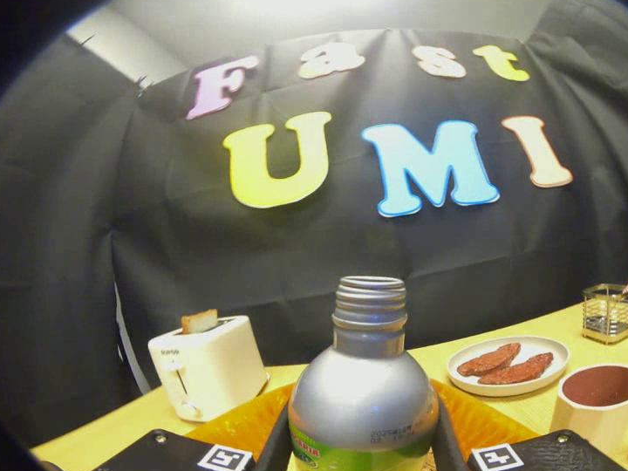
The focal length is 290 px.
At which pixel can you see the white plate, and how far away, in cm? -> (508, 365), 29.4cm
What depth does the camera see the silver bottle at? -> 8.0cm
how far away is pixel (571, 277) from the camera in this shot -> 54.2cm
Locate an orange dish with one point. -> (488, 422)
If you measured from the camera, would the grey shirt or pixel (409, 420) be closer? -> no grey shirt in view
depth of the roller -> roller not visible
